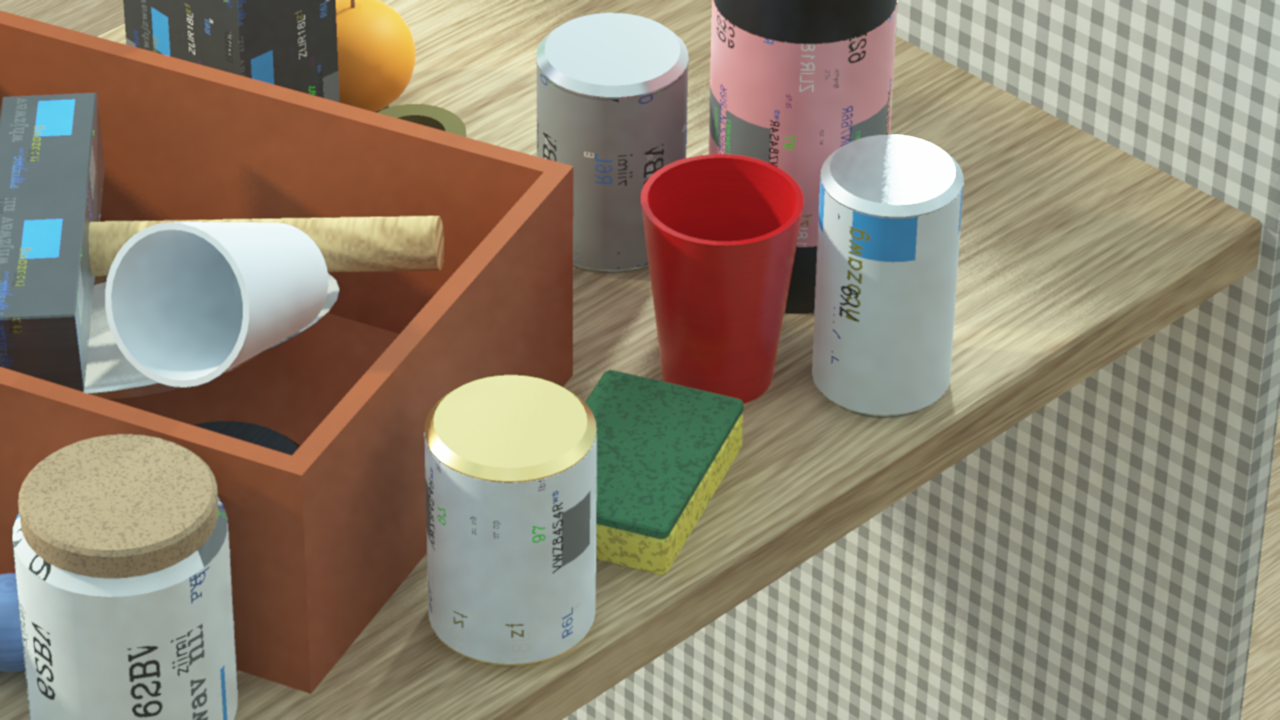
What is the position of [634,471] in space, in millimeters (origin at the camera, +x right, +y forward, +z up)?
(-2, 1976, -51)

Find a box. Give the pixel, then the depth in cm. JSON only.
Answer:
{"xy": [48, 233], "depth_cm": 197.2}

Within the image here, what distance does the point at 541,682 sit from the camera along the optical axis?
1899 millimetres

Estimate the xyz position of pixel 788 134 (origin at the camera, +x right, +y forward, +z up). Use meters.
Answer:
(0.070, 2.062, 0.107)

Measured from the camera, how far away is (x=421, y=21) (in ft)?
7.671

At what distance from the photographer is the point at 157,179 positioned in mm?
2116

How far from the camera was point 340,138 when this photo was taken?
204.9cm

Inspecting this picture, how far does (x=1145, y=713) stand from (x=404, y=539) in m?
0.628

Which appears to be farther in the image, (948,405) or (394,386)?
(948,405)

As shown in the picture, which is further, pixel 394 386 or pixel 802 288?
pixel 802 288

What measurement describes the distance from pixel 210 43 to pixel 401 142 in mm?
163

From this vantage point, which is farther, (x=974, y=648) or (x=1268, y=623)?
(x=1268, y=623)

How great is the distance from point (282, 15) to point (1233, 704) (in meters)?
0.662

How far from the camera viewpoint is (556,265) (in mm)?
2023

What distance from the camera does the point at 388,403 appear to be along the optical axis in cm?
188.4

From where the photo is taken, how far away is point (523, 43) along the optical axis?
7.616 feet

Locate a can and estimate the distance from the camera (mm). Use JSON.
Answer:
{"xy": [511, 520], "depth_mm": 1853}

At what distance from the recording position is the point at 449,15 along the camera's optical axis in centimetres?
234.3

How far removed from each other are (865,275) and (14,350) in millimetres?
391
